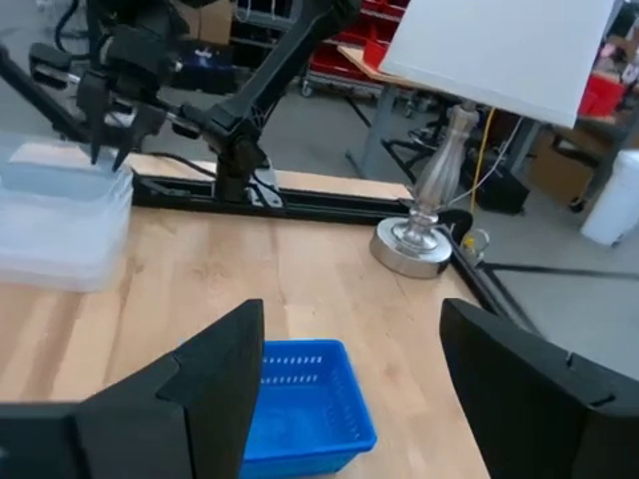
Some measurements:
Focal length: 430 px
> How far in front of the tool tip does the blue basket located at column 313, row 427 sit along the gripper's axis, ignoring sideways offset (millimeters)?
About 216 millimeters along the axis.
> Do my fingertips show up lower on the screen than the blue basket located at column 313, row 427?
No.
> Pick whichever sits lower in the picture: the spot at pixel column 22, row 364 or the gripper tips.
The spot at pixel column 22, row 364 is lower in the picture.
